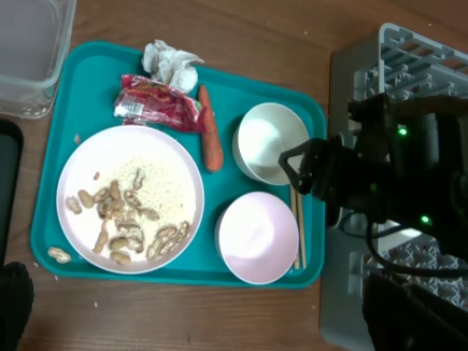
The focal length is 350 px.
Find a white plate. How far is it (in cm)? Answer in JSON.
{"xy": [101, 153], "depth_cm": 44.7}
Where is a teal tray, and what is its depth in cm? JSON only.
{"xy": [101, 60], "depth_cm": 47.9}
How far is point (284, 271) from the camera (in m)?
0.48
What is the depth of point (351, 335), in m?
0.48
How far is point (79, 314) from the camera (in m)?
0.42
